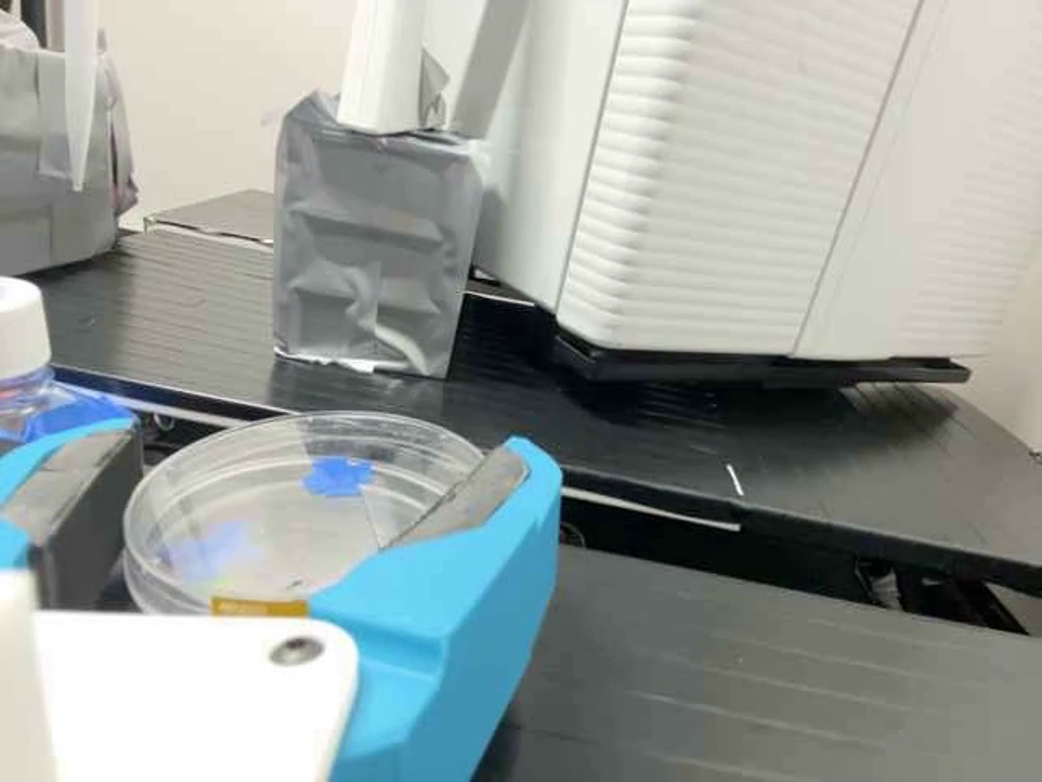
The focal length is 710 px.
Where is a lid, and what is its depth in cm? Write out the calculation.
Pixel: (23, 321)
Edge pixels: (25, 281), (25, 373)
Size in pixels = 373 - 281 = 92 px
Real size ≈ 3.4 cm
Depth = focal length * real size / size in pixels = 710 * 3.4 / 92 = 26.2 cm
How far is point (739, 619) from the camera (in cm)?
20.9
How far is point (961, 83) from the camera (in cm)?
35.4
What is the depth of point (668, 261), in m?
0.32
